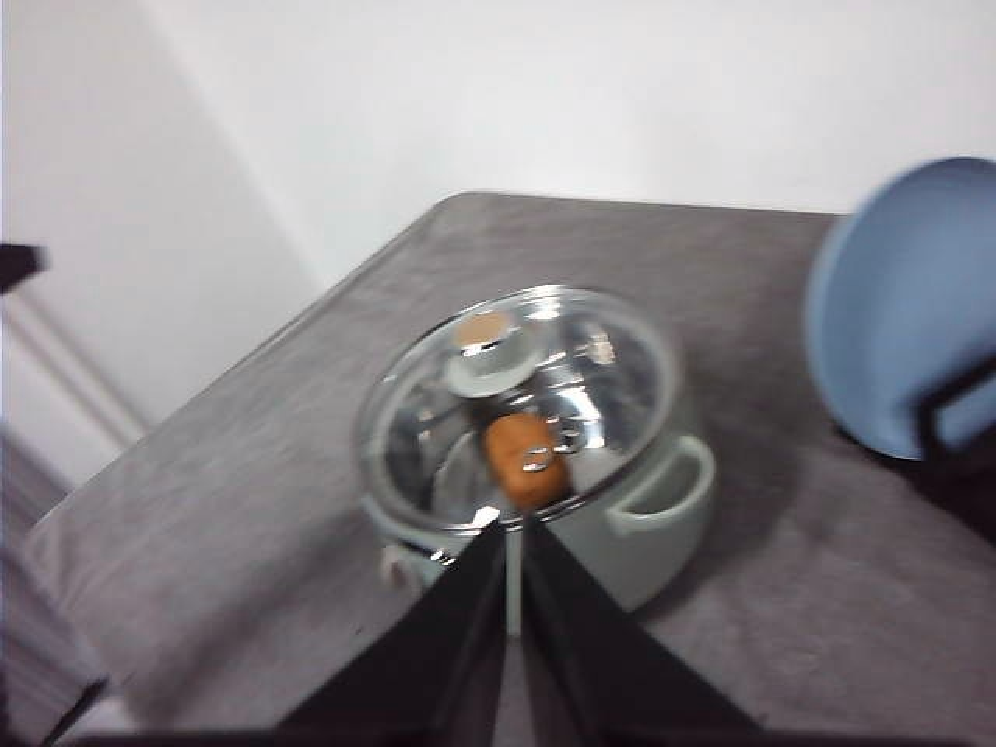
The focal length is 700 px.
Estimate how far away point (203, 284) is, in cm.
160.0
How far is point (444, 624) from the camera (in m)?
0.086
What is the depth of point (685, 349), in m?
0.675
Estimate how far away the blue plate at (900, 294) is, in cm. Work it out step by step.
Actual size ≈ 18.2 cm
Edges: (900, 178), (900, 456)
Size in pixels = 456 − 178 = 278 px
Depth = focal length × actual size / size in pixels = 700 × 18.2 / 278 = 45.8 cm
